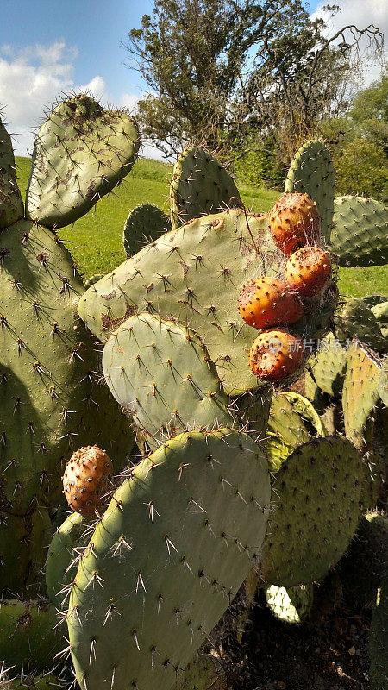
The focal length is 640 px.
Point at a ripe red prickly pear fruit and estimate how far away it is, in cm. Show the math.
Pixel: (88, 479)
Endpoints: (83, 514), (92, 446)
Apparent span = √((92 - 83)² + (514 - 446)²) = 69 px
Actual span ≈ 7.0 cm
Distance = focal length × actual span / apparent span = 640 × 7.0 / 69 = 64.9 cm
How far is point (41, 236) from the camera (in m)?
0.901
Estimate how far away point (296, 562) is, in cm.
94.3
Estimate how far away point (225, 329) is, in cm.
79.5
